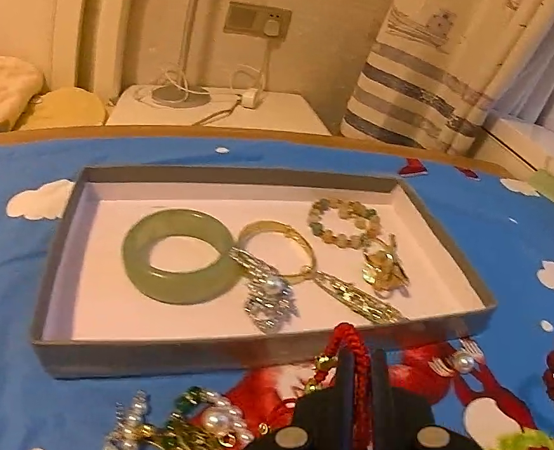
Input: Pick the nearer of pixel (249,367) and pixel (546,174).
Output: Pixel (249,367) sits closer.
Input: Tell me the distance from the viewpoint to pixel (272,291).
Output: Close to 236 millimeters.
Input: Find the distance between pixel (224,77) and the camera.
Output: It's roughly 1052 millimeters from the lens.
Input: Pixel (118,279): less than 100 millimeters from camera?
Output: No
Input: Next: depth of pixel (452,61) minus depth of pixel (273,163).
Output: About 354 millimeters.
